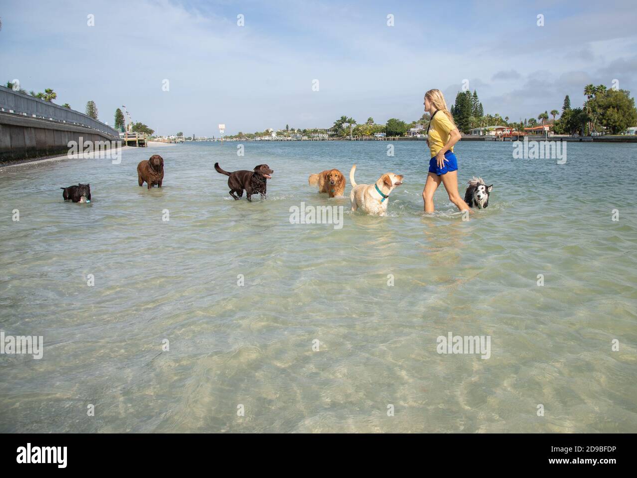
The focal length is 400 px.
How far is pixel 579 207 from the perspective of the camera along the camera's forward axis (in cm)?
980

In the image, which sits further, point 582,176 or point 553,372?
point 582,176

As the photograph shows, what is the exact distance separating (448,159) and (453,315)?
482 centimetres

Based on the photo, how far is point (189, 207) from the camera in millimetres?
9857

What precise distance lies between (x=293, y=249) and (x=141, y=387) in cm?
357

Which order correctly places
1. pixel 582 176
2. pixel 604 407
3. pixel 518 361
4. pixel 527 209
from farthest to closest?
pixel 582 176 → pixel 527 209 → pixel 518 361 → pixel 604 407

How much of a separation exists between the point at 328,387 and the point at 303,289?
1.75m

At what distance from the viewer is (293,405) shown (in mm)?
2439

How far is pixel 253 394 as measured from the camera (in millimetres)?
2545

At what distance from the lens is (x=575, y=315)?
3.67m

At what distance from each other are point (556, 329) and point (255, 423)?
2661 mm

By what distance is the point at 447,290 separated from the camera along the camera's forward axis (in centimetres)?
430

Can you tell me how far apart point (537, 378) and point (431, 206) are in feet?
19.9

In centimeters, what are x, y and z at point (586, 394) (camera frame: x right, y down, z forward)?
(172, 99, 256)

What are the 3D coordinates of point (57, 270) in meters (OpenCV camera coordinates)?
(-3.20, 0.39, 4.85)

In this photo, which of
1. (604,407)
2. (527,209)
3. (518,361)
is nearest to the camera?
(604,407)

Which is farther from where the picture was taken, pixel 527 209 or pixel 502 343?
pixel 527 209

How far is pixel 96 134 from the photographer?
46880 mm

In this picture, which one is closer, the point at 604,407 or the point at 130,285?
the point at 604,407

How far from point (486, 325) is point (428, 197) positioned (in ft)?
17.1

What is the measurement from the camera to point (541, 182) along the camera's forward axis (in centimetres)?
1576

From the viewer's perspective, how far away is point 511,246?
6.07m

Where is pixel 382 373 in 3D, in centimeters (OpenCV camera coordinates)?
(45, 94, 278)
